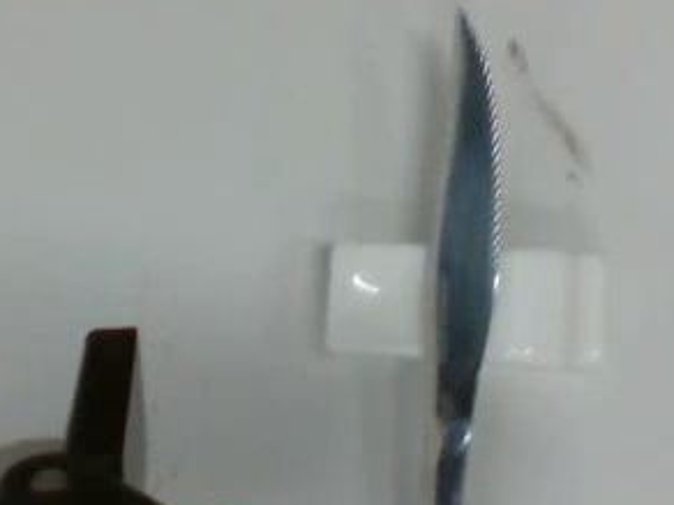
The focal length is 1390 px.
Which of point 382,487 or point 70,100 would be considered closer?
point 382,487

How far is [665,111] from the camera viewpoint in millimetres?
389

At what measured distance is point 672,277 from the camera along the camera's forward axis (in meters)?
0.38

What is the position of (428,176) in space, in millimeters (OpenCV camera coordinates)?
(26, -22, 398)

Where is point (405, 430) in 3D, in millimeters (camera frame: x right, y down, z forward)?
(18, 48, 386)

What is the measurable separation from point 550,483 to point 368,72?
126 mm

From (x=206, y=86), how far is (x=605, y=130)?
0.12 metres

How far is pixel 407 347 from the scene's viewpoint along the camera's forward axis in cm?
37.5

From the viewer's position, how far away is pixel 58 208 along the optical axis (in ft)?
1.37

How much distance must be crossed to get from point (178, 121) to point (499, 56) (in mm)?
96

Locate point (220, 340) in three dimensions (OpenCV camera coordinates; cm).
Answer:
(-3.3, 2.5, 40.1)

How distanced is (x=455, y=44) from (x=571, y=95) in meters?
0.04

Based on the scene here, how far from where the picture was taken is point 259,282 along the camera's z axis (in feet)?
1.32

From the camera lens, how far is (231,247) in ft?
1.33

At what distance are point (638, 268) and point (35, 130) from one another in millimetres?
182

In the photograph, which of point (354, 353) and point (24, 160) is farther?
point (24, 160)

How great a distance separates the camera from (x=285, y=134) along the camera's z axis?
0.41m

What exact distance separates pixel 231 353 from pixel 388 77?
0.303ft

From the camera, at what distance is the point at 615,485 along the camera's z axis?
37.3 centimetres

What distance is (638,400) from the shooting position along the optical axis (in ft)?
1.23
